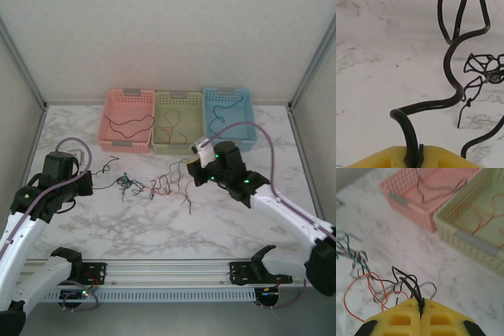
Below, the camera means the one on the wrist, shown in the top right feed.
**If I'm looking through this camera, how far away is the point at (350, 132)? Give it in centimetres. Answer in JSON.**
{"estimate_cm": 28.9}

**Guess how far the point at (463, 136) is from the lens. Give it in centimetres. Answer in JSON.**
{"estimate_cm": 30.8}

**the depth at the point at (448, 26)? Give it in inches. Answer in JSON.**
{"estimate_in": 12.6}

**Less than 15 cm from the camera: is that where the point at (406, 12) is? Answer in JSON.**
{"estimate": false}

